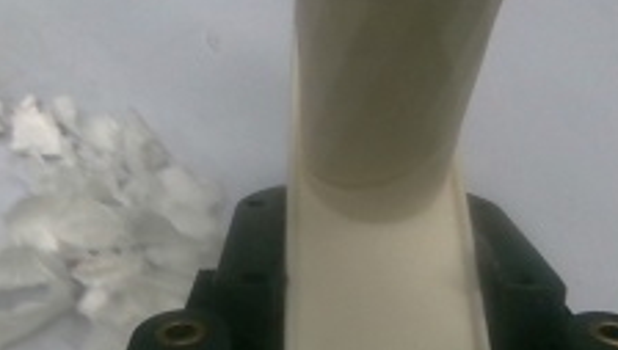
Prompt: camera to the spot at pixel 577,224 distance pls
Give it in centimeters. Round it. Tell me briefly.
Response: Close to 21 centimetres.

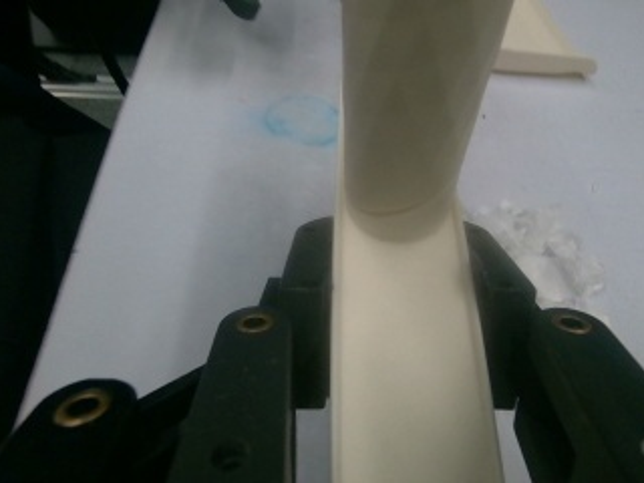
Prompt: camera to the spot at pixel 512,308 distance pls
Give it in centimeters. Round it. Tell me briefly.
Response: Close to 8 centimetres.

